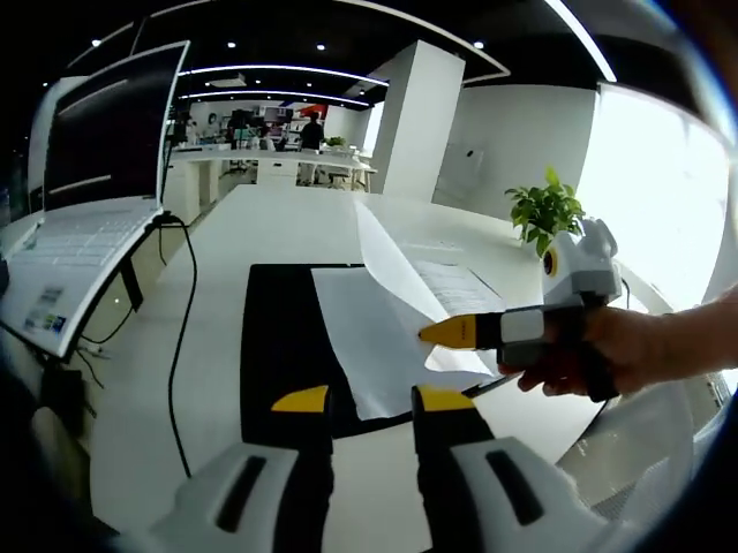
Of the spot at pixel <550, 325> and the spot at pixel <439, 115>, which is a longer way from the camera? Answer: the spot at pixel <439, 115>
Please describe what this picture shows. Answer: The picture shows a wide-angle view of a bright office in which yellow-tipped gripper jaws point towards sheets of paper on a white desk, while a hand at the right holds another gripper device near the paper, with an open laptop at the left and people in the background.
What's the z-distance of the spot at pixel <544, 107> from the camera (centimetres)? Answer: 183.5 centimeters
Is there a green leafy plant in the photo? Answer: Yes, a green leafy plant is visible on the right side of the photo.
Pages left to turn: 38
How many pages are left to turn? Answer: There are 38 pages left to turn.
From where this photo was taken, how far away is the turned page at pixel <369, 347> (centimetres)? Answer: 29.5 centimeters
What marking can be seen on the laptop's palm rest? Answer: There are small stickers on the laptop's palm rest, including a colourful one.
